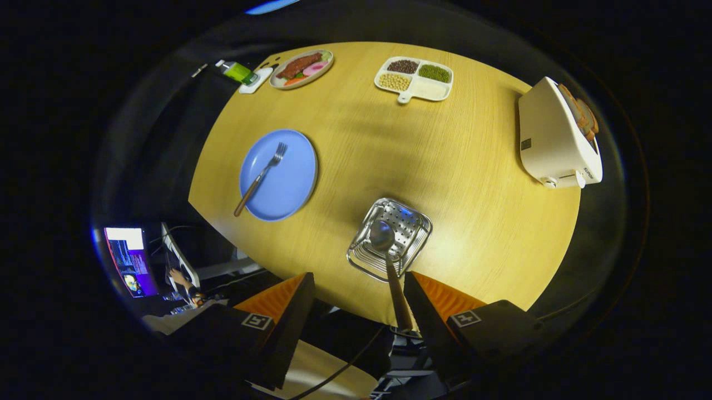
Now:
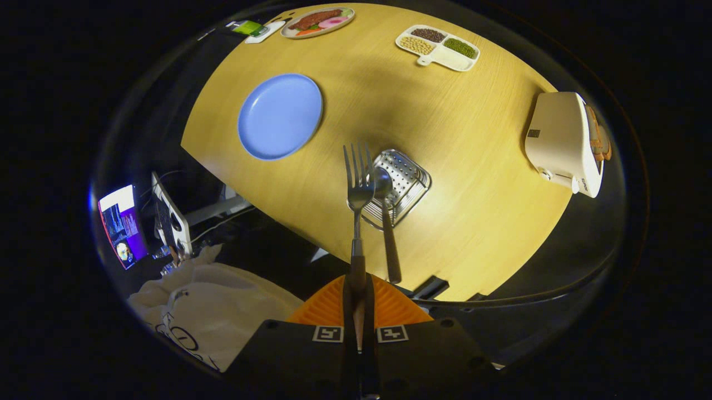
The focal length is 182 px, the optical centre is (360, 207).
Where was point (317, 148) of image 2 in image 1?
[317, 205]
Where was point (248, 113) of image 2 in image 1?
[249, 172]
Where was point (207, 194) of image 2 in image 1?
[218, 253]
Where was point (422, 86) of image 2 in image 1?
[408, 126]
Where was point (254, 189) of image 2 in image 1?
[260, 250]
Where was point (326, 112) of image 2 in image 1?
[321, 168]
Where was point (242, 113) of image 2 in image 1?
[243, 172]
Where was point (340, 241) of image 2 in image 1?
[351, 296]
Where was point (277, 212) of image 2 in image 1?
[284, 272]
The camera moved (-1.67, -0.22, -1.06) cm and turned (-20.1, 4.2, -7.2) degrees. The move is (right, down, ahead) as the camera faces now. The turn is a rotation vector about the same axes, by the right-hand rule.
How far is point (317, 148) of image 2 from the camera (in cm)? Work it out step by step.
Same point in image 1: (317, 205)
Lens distortion: too large to triangulate
Depth by eye ~ 31.2 cm
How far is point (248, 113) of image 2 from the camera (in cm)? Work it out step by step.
Same point in image 1: (249, 172)
Lens distortion: too large to triangulate
Depth by eye ~ 29.4 cm
